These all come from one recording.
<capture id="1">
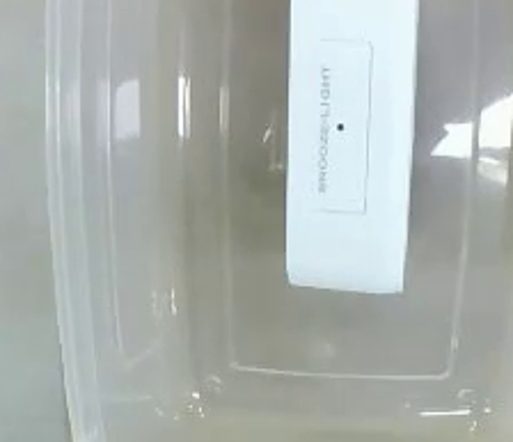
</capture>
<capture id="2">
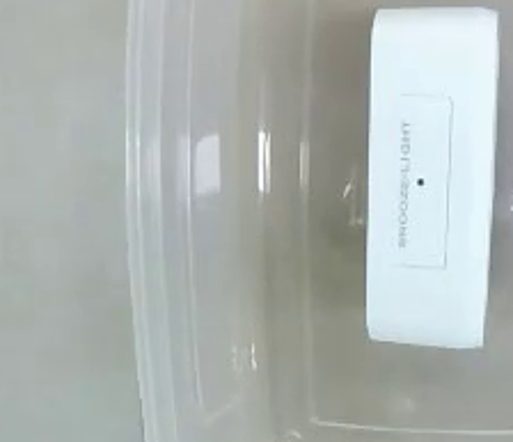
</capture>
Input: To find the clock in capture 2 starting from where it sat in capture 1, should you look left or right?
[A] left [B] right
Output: [B] right
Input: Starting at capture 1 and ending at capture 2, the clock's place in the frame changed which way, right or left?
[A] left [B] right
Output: [B] right
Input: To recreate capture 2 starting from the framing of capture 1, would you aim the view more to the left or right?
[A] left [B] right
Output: [A] left
